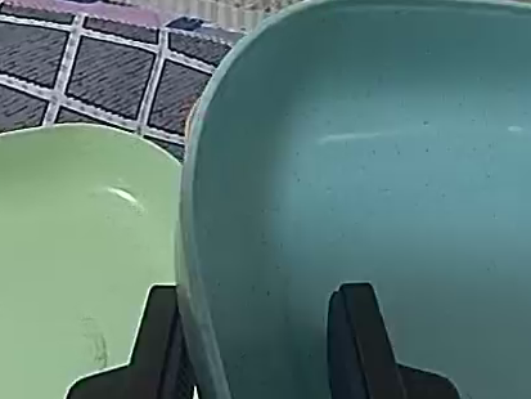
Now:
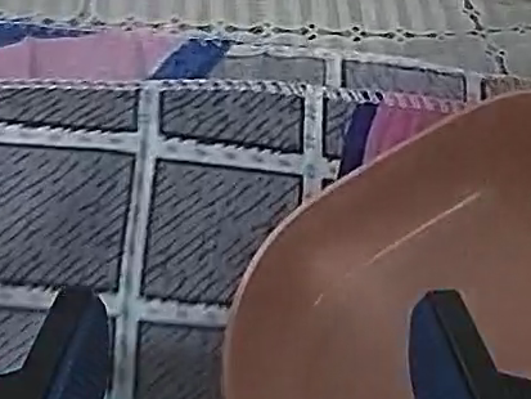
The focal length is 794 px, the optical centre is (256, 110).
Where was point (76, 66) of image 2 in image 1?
[125, 16]
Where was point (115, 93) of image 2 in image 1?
[146, 29]
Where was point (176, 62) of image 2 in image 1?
[176, 23]
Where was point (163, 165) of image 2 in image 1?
[168, 62]
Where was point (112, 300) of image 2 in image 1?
[132, 122]
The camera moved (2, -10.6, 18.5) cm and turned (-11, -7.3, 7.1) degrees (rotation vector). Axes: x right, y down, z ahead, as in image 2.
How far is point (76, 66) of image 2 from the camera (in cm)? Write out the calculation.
Match in image 1: (125, 16)
Lens distortion: small
With the camera's turn undone = (125, 16) rotated by (11, 7.3, -7.1) degrees = (204, -130)
Parallax in y = -130 - 66 = -196 px
Pixels from centre = -130 - 110 = -240 px
Depth = (focal length · move down - pixels from centre · move ahead) / parallax = (794 · (-10.6) - (-240) · 18.5) / (-196) = (-8416.4 - (-4440)) / (-196) = -3976.4 / (-196) = 20.3 cm
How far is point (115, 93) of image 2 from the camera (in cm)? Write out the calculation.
Match in image 1: (146, 29)
Lens distortion: small
With the camera's turn undone = (146, 29) rotated by (11, 7.3, -7.1) degrees = (227, -120)
Parallax in y = -120 - 93 = -213 px
Pixels from centre = -120 - 110 = -230 px
Depth = (focal length · move down - pixels from centre · move ahead) / parallax = (794 · (-10.6) - (-230) · 18.5) / (-213) = (-8416.4 - (-4255)) / (-213) = -4161.4 / (-213) = 19.5 cm
